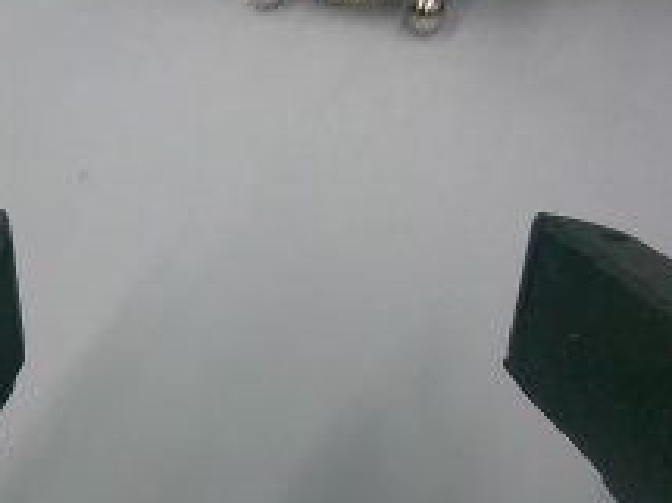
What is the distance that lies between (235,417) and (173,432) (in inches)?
0.58

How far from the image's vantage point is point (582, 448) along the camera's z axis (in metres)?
0.10

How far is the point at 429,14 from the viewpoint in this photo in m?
0.23

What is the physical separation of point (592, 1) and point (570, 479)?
156 millimetres

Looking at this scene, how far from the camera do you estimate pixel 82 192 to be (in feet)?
0.65

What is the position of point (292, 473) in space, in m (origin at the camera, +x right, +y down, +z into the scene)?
(-0.010, 0.047, 0.143)

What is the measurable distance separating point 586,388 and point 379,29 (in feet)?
0.54

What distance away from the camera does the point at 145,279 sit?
0.18 metres

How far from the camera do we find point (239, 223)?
0.18 meters

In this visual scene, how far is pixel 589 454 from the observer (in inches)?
3.73

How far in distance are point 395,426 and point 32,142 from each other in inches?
5.84

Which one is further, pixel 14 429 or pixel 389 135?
pixel 389 135

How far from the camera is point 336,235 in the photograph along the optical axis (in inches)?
7.13

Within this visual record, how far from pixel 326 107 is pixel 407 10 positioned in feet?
0.17

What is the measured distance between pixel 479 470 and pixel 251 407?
50mm

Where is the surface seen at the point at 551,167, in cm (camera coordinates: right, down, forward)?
(5.5, -2.2, 19.1)

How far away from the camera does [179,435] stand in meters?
0.15

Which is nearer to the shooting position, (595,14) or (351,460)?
(351,460)

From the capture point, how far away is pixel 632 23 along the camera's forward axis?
223mm

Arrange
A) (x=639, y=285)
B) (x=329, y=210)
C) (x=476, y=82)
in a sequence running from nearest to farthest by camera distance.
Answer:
(x=639, y=285) < (x=329, y=210) < (x=476, y=82)

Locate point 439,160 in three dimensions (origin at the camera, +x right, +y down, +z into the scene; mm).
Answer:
(27, -25, 195)

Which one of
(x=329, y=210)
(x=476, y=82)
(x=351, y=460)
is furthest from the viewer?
(x=476, y=82)
